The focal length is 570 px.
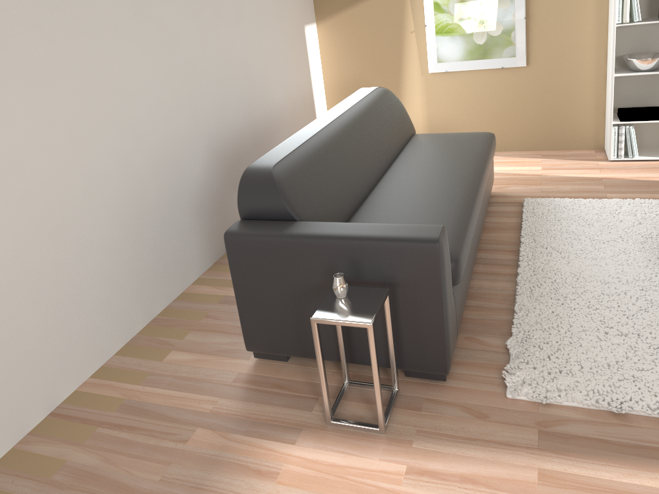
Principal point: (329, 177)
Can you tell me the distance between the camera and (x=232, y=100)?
3826 mm

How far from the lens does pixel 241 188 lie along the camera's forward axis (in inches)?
97.5

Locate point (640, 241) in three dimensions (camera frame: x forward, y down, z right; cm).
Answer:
(311, 36, 171)

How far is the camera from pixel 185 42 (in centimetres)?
332

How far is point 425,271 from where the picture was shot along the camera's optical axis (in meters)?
2.10

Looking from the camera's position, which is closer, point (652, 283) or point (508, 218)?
point (652, 283)

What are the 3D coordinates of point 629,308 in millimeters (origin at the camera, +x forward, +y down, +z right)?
(2549, 592, 1351)

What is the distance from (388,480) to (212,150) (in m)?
2.28

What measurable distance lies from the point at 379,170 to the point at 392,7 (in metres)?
2.21

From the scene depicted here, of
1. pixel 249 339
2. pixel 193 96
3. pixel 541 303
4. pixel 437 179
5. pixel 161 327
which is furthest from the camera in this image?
pixel 193 96

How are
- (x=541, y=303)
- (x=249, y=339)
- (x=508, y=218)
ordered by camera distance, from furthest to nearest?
(x=508, y=218)
(x=541, y=303)
(x=249, y=339)

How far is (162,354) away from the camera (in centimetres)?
272

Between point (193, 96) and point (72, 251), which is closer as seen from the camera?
point (72, 251)

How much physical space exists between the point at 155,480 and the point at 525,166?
360cm

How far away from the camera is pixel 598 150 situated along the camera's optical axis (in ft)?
15.6

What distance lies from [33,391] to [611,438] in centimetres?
221

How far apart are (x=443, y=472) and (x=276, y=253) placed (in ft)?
3.24

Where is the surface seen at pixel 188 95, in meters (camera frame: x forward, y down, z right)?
(3.36, -0.48, -0.83)

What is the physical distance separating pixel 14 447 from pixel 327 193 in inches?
64.5

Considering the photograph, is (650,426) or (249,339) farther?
(249,339)

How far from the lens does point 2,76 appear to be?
7.23 ft

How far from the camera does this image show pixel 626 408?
2004 millimetres

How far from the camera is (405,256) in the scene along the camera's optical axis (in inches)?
82.7
